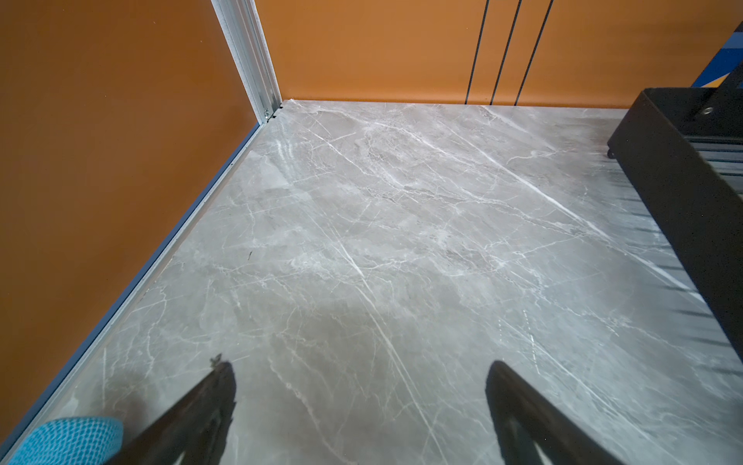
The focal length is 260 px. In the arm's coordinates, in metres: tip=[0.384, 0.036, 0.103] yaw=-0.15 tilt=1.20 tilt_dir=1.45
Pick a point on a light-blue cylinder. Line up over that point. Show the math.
Light-blue cylinder: at (68, 440)
Where the gripper would land: (369, 420)
Gap right in the picture: about -0.154 m
Gap up in the picture: about -0.011 m
Picture right, in the arm's axes = (cos(yaw), sin(yaw)) = (cos(-0.15), sin(-0.15)) = (0.989, -0.149)
Picture up, in the arm's axes = (-sin(yaw), cos(yaw)) = (0.149, 0.989)
Move = gap right * picture right + gap up * picture up = -0.154 * (0.989, -0.149) + (-0.011) * (0.149, 0.989) = (-0.154, 0.012) m
Target = tip + move = (0.384, 0.036) + (-0.154, 0.012) = (0.230, 0.048) m
Distance to move = sqrt((-0.154)^2 + 0.012^2) = 0.154 m
Lined up already (within 0.02 m)? 0.154 >= 0.02, so no
